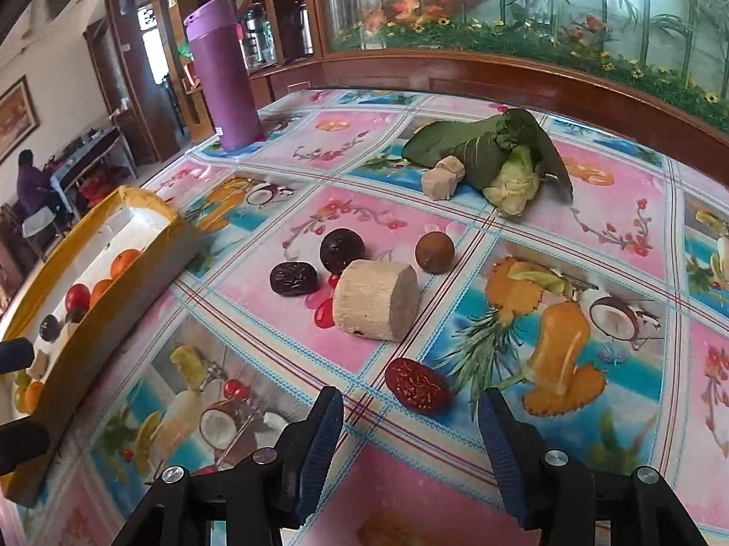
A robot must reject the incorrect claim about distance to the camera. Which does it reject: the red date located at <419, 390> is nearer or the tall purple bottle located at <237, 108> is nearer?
the tall purple bottle is nearer
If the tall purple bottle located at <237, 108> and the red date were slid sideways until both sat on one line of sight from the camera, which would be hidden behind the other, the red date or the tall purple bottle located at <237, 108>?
the tall purple bottle
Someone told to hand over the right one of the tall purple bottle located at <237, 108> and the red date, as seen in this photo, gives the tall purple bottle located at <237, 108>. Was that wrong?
yes
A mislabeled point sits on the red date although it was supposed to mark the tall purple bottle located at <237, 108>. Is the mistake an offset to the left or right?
right
